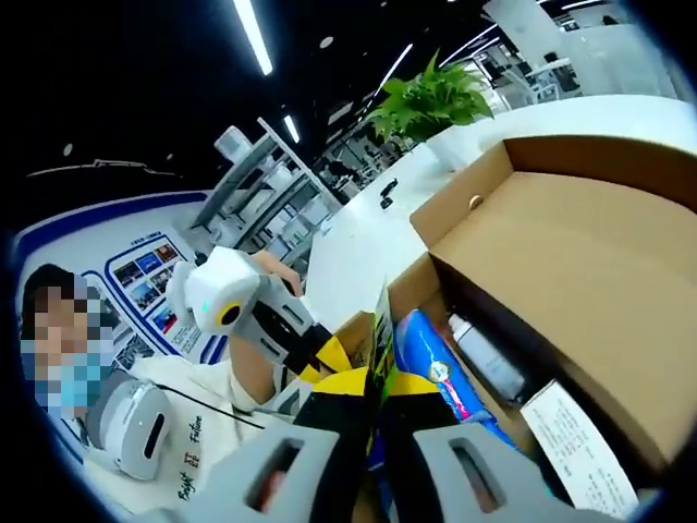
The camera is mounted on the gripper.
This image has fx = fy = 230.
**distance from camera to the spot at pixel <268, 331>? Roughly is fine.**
Estimated at 21 centimetres.

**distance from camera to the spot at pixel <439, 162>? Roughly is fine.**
Estimated at 82 centimetres.

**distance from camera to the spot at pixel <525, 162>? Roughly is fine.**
Estimated at 19 centimetres.

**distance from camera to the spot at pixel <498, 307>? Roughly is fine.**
Estimated at 13 centimetres.

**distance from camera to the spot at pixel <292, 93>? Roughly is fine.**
Estimated at 279 centimetres.

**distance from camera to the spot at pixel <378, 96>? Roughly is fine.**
Estimated at 445 centimetres.

